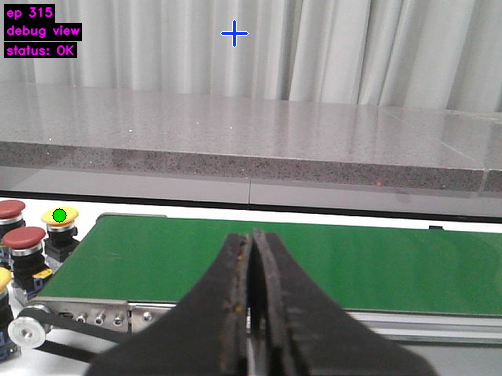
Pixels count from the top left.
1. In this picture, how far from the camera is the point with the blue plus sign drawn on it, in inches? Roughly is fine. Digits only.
43
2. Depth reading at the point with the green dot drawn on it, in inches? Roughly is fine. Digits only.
17
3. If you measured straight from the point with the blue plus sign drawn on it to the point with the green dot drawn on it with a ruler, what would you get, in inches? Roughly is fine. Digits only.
32
